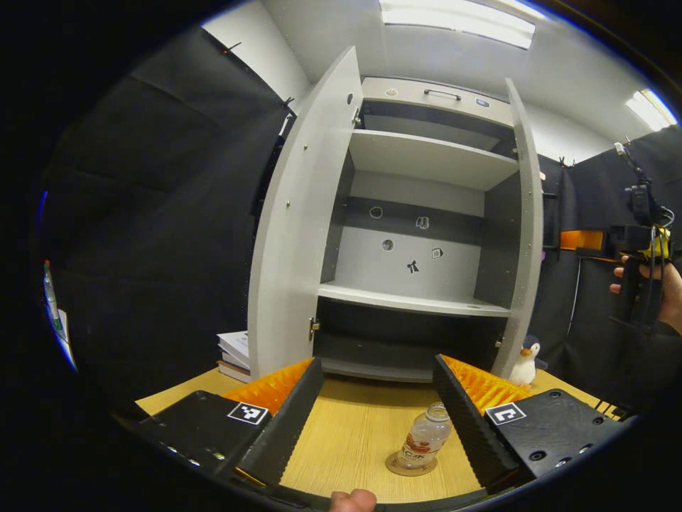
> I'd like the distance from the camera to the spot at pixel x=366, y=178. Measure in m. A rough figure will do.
~0.72 meters
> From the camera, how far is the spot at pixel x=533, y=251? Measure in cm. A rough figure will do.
~34 centimeters
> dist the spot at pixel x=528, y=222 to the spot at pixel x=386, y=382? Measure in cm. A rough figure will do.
~65 centimeters
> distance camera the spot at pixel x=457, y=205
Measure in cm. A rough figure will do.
~66 centimeters
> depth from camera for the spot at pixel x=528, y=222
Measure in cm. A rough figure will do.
~37 centimeters
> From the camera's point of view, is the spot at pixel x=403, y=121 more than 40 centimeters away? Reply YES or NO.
YES
